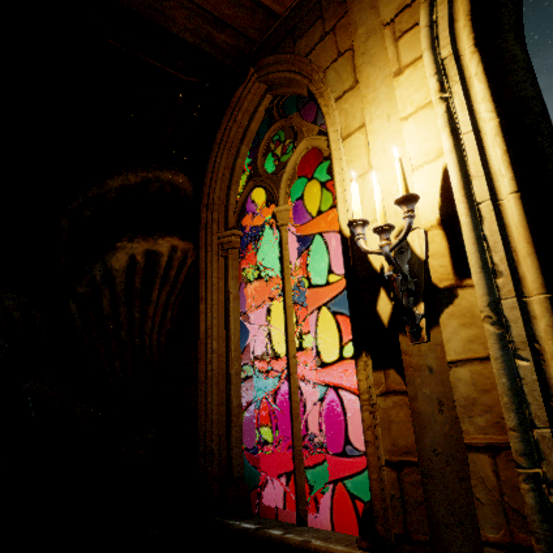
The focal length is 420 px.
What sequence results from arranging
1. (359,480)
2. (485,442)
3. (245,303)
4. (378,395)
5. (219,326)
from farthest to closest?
(359,480)
(245,303)
(219,326)
(378,395)
(485,442)

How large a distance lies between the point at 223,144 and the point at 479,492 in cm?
409

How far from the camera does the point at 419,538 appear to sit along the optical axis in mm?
2169

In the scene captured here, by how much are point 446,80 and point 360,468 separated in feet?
18.1

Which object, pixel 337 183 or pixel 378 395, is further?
pixel 337 183

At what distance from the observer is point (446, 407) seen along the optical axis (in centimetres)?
206

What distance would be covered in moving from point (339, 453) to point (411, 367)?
14.3 ft

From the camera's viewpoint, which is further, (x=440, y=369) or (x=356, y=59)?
(x=356, y=59)

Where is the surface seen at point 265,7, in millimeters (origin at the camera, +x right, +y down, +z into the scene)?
(-107, -2634, 4035)

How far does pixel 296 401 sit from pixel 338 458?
313cm

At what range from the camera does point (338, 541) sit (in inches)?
106

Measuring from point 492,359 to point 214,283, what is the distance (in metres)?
3.01

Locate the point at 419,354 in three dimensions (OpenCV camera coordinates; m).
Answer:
(0.76, 0.41, 2.22)

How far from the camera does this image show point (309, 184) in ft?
24.4

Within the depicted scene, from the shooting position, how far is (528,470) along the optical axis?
65.9 inches

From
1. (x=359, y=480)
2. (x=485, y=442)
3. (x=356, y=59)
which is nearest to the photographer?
(x=485, y=442)

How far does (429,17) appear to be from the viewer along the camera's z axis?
2446 mm

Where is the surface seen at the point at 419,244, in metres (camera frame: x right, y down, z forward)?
(0.79, -0.18, 2.29)

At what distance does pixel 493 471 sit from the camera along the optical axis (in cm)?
185

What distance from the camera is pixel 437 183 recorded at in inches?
90.5

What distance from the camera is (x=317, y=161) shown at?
24.2ft

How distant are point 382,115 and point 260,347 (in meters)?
3.10

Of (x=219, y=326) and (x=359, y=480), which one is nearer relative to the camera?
(x=219, y=326)
